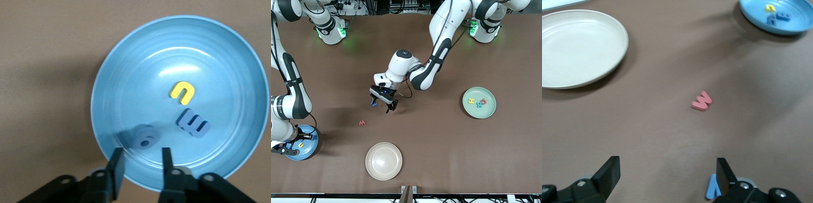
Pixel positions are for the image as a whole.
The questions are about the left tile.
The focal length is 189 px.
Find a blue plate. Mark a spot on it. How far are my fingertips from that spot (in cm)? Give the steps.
Where the fingertips would meet: at (143, 156), depth ≈ 16.4 cm
Blue plate: at (232, 67), depth ≈ 22.1 cm
Ahead = object depth − fingertip depth = 22.1 − 16.4 = 5.7 cm
Right of the fingertips ≈ 10.2 cm
Down from the fingertips ≈ -8.4 cm
Distance = √(ahead² + right² + down²) = √(5.7² + 10.2² + (-8.4)²) = 14.4 cm
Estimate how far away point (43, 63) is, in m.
0.203
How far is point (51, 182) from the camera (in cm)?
10.7
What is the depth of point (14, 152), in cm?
21.1
